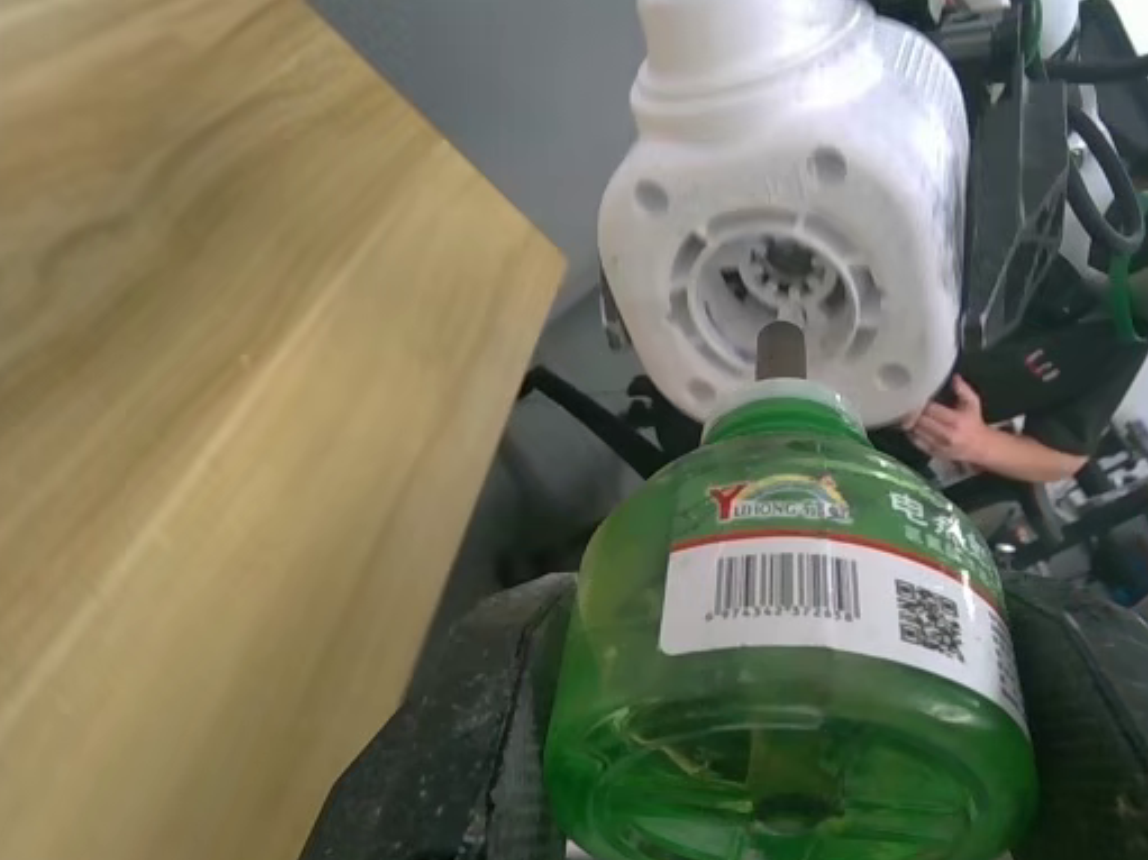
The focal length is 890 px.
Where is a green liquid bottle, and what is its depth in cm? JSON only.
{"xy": [787, 724], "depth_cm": 6.5}
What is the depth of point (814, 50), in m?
0.116
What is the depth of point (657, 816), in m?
0.077
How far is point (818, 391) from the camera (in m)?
0.104
